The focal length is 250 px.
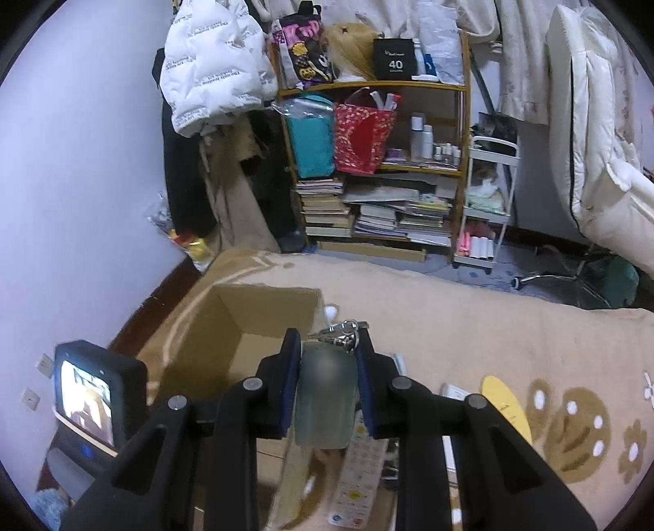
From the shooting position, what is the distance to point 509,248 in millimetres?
1035

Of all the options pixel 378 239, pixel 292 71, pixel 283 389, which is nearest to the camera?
pixel 283 389

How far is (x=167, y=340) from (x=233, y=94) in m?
0.626

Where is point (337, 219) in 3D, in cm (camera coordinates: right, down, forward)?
(4.2, -21.6, 103.6)

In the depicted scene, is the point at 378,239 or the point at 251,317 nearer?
the point at 251,317

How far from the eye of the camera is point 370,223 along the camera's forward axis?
1.030 meters

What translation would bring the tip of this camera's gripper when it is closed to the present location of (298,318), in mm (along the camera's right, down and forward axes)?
(-36, 20, 170)

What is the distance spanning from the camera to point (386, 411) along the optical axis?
0.068 metres

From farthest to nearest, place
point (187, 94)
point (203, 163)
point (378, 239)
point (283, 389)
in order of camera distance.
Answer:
point (378, 239) > point (203, 163) > point (187, 94) > point (283, 389)

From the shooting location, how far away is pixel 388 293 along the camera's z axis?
15.69 inches

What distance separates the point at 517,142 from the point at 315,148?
0.719m

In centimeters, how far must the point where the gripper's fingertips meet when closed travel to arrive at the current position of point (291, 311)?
17.0

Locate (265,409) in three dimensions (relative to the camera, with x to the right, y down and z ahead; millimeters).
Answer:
(-19, 44, 70)

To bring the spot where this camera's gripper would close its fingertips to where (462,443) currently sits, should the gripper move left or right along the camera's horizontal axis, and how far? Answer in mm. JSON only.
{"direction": "right", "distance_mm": 39}

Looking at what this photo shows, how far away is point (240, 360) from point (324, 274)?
0.214 m

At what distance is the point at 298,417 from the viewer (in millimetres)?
95

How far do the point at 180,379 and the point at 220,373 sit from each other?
0.244ft

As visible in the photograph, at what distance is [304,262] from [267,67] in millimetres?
679

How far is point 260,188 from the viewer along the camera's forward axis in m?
1.039

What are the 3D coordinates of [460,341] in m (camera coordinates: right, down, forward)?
(0.186, 0.098, 0.310)

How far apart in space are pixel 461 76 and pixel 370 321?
81.1 cm

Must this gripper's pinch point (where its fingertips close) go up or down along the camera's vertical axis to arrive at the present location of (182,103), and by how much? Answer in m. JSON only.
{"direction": "up", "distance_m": 0.494}

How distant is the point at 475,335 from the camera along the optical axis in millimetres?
311

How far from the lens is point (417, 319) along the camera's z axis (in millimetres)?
350

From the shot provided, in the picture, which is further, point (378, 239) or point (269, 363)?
point (378, 239)

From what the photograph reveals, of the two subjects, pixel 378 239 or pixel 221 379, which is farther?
pixel 378 239

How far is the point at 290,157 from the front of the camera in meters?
0.900
